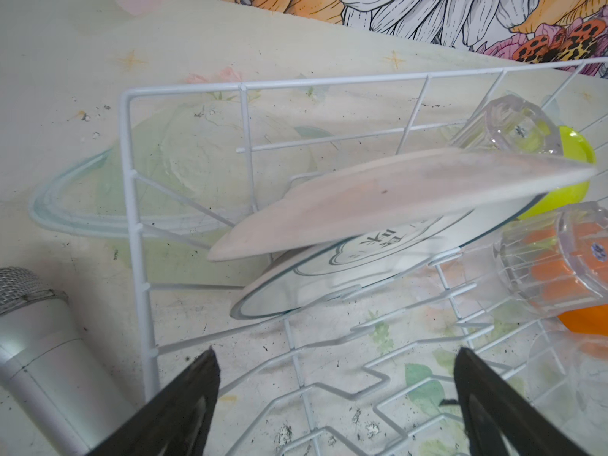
1. nearest to the jaws — the lime-green bowl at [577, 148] or the silver cylinder?
silver cylinder
2. Relative to the gripper, is the dish rack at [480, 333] on the left? (Y/N)
N
3. How far does the hand need to go straight ahead to be even with the dish rack, in millimetres? Leave out the unit.
116
